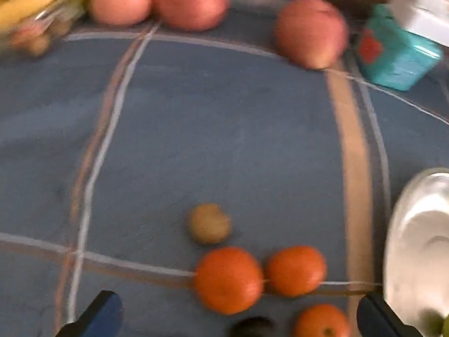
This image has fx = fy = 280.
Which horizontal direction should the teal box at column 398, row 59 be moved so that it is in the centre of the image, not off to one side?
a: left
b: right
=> a
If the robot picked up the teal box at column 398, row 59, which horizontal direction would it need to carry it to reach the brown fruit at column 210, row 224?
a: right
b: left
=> b
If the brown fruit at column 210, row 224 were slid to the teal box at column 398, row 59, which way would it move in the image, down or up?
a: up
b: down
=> a
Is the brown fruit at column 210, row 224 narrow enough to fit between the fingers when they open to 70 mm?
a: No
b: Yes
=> b
